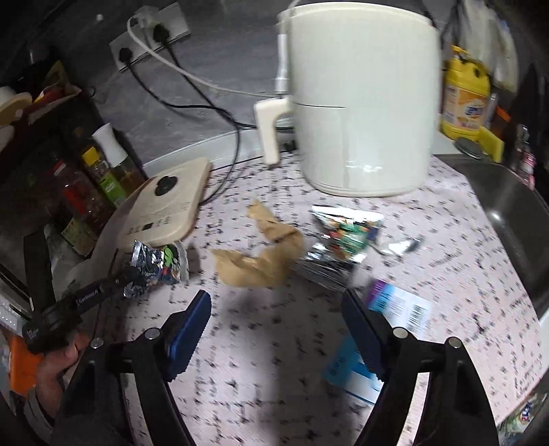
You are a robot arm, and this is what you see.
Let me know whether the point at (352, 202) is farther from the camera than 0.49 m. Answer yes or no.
no

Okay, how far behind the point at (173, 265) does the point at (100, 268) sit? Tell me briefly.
Around 0.077 m, I think.

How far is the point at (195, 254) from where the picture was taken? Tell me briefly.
It's 0.282 m away.

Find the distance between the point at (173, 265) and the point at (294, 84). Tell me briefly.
Looks like 0.242 m.

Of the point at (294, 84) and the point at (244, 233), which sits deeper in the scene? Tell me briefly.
I'd go with the point at (244, 233).

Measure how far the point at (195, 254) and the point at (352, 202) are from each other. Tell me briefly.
Approximately 0.230 m.

